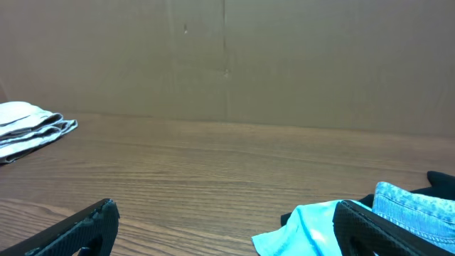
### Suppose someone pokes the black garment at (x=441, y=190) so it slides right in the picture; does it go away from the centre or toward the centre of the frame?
away from the centre

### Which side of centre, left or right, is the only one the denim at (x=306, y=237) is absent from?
left

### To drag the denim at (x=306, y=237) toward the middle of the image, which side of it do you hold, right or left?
left

